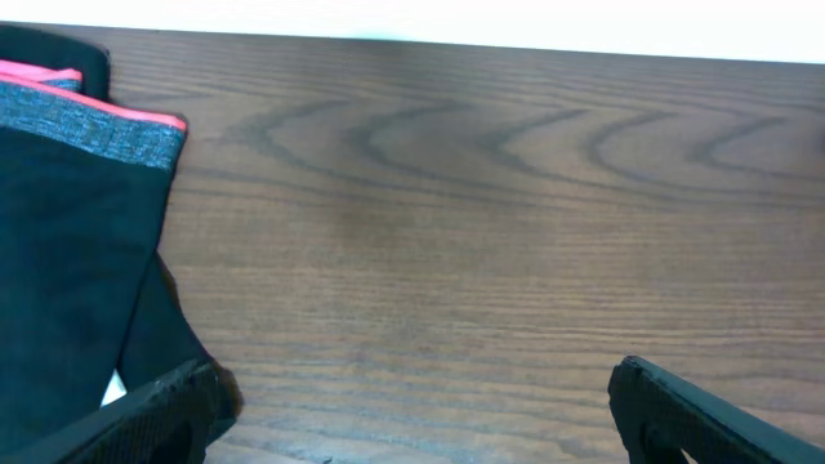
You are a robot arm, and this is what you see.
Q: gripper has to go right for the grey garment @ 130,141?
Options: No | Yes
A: No
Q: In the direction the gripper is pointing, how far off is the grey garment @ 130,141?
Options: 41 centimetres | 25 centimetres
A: 25 centimetres
